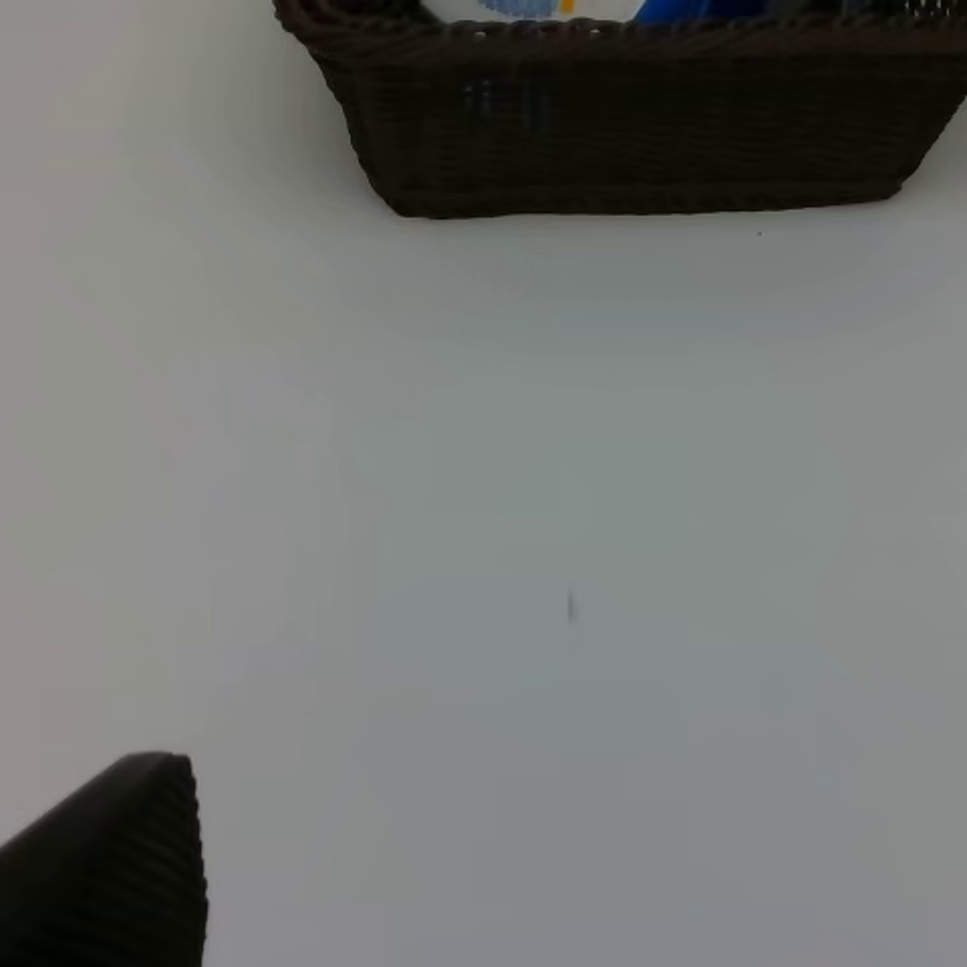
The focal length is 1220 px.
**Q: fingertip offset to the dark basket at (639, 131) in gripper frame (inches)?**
right by 1.1 inches; up by 0.6 inches; forward by 16.4 inches

